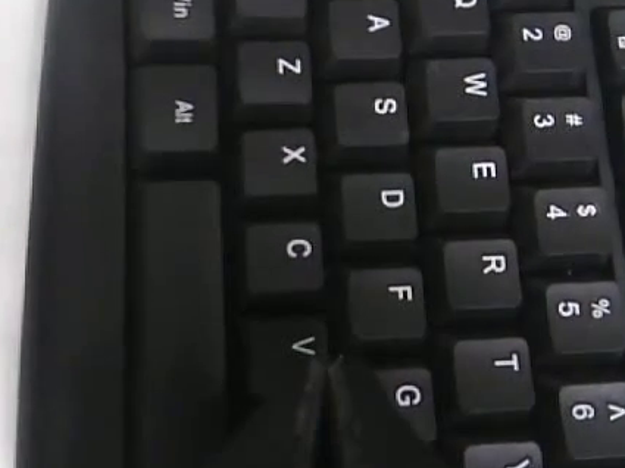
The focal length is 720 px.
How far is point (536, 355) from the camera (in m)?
0.137
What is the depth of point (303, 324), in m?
0.135
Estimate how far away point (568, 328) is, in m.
0.137
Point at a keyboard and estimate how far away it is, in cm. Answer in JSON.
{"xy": [425, 149], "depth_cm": 14.5}
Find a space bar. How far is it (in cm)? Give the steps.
Location: (177, 278)
Opposite edges: (131, 349), (223, 350)
Size in the image = √((223 - 131)² + (350 - 349)²) = 92 px
True size ≈ 1.7 cm
Depth = focal length × true size / size in the image = 720 × 1.7 / 92 = 13.3 cm
